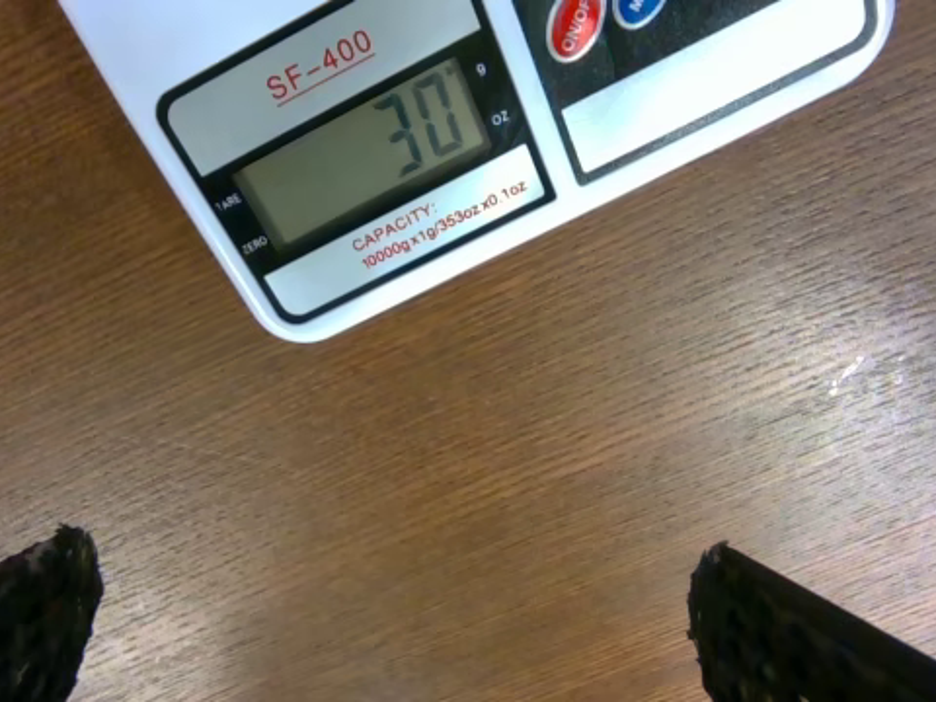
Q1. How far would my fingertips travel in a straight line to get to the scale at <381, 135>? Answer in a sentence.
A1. It measures 8.8 cm.

